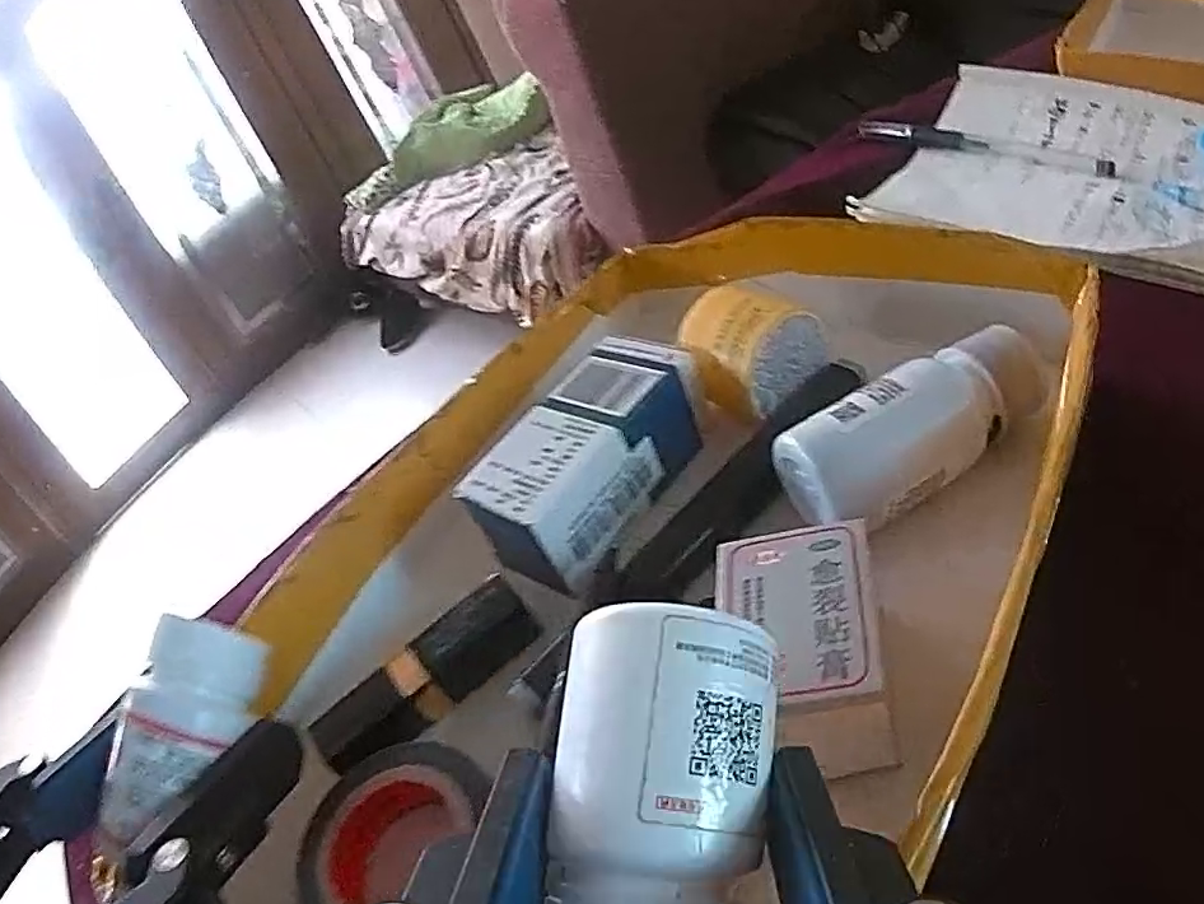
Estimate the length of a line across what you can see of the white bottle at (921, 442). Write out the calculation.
Physical span ≈ 3.2 cm
Edge pixels: (883, 375), (945, 484)
Span in pixels = sqrt((945 - 883)^2 + (484 - 375)^2) = 125 px
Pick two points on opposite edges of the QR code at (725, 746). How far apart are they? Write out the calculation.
Physical span ≈ 1.2 cm
Edge pixels: (722, 778), (731, 694)
Span in pixels = sqrt((731 - 722)^2 + (778 - 694)^2) = 84 px
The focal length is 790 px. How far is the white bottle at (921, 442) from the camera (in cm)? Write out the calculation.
Distance = focal length * physical span / span in pixels = 790 * 3.2 / 125 = 20.2 cm
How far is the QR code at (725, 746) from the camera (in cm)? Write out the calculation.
Distance = focal length * physical span / span in pixels = 790 * 1.2 / 84 = 11.3 cm
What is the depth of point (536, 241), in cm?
151.1
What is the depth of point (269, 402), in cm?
250.2
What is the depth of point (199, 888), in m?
0.116
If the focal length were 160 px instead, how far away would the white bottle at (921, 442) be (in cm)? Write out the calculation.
Distance = focal length * physical span / span in pixels = 160 * 3.2 / 125 = 4.1 cm
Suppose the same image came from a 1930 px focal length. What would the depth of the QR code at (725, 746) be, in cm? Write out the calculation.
Distance = focal length * physical span / span in pixels = 1930 * 1.2 / 84 = 27.6 cm
